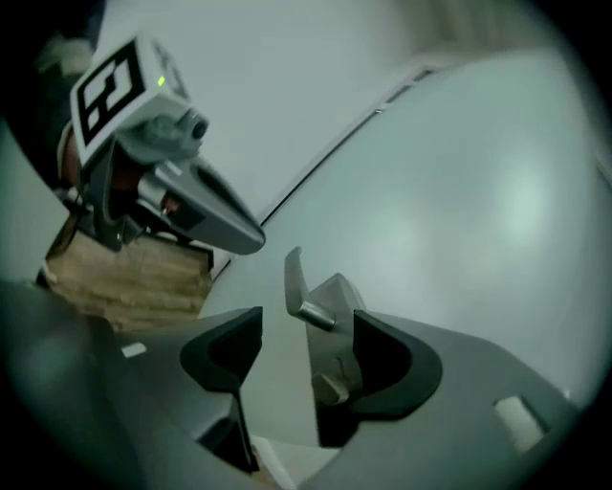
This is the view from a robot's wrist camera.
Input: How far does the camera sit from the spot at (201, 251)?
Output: 1.029 m.
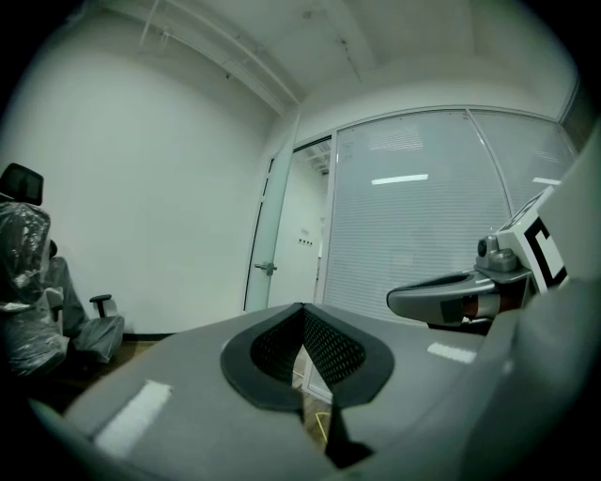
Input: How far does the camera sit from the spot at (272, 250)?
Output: 0.712 m.
